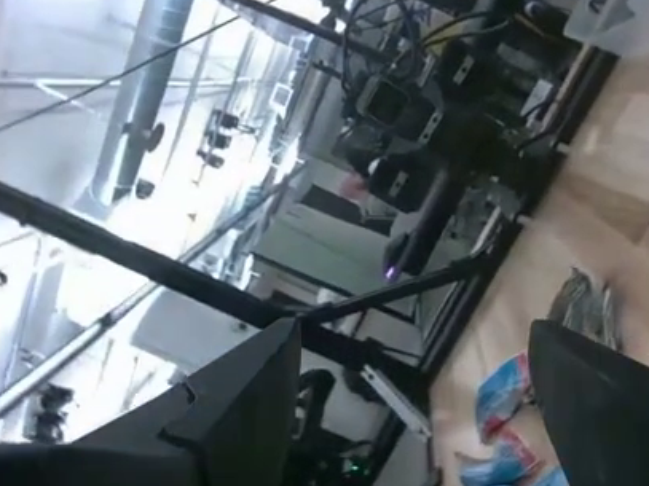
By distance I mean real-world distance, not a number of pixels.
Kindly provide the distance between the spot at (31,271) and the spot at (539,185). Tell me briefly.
Straight line: 4.07 meters.

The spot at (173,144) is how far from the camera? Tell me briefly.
4.27 meters, roughly.

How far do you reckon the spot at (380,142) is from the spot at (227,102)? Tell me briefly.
Approximately 3.95 meters.

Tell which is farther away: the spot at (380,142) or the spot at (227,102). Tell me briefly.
That would be the spot at (227,102).

